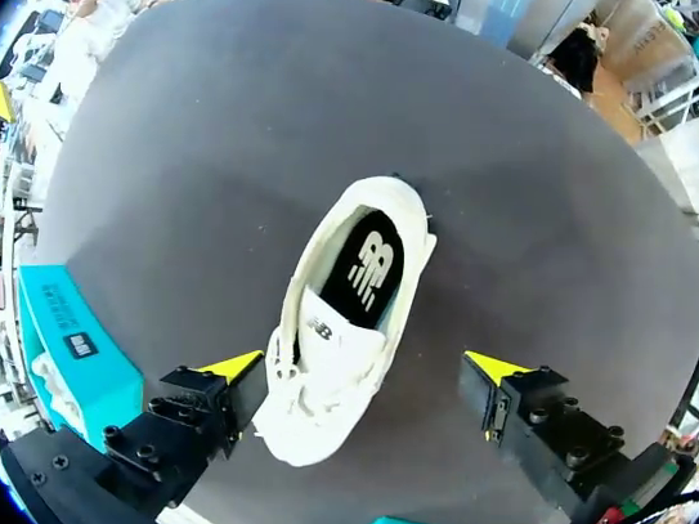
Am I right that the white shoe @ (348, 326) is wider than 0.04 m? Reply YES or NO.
YES
